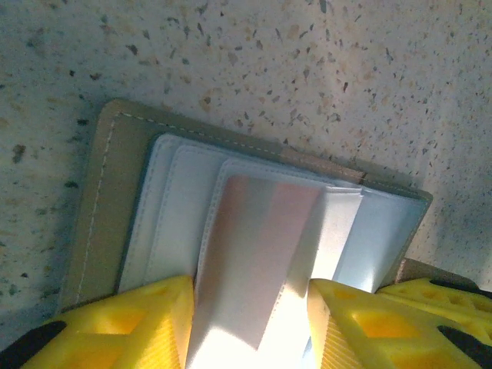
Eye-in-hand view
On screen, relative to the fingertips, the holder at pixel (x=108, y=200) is higher.
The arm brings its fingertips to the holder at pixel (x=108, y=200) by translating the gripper 38 millimetres left, 33 millimetres up and 0 millimetres forward.
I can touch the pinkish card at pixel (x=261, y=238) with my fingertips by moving 4 millimetres right, 6 millimetres up and 20 millimetres forward.
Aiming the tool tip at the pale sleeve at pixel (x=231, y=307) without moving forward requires 7 millimetres left and 16 millimetres down.
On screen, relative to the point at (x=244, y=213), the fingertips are lower.
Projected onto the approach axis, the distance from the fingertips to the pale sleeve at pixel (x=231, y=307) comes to 9 millimetres.
